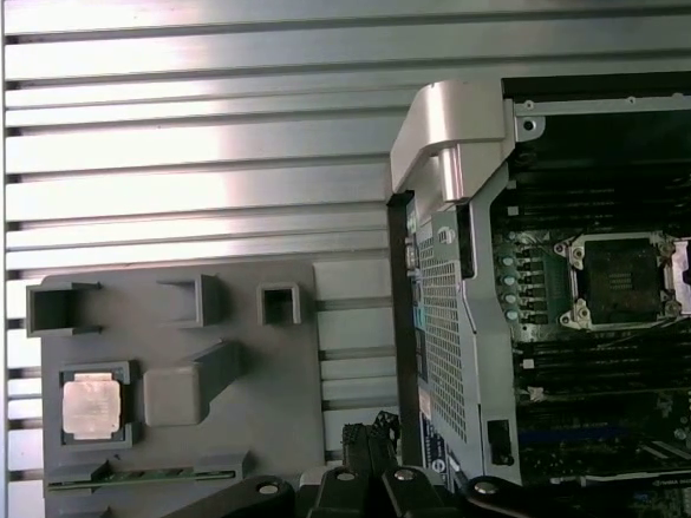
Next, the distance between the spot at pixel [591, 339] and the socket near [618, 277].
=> About 5.3 cm
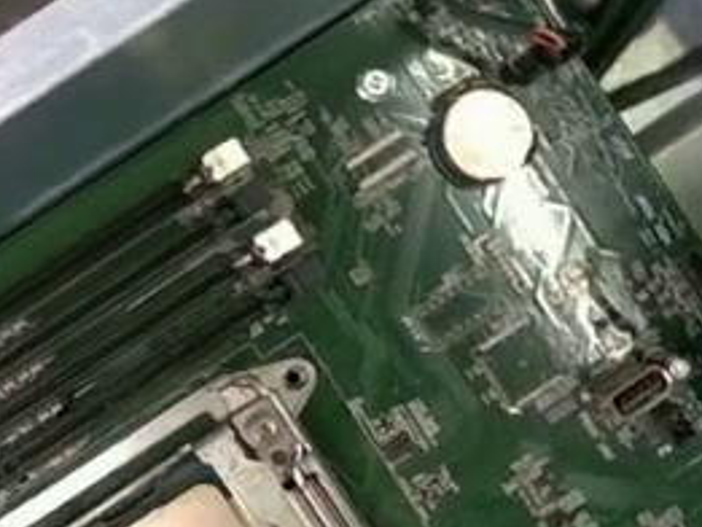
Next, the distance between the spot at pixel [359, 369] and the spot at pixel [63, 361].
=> About 6.8 cm
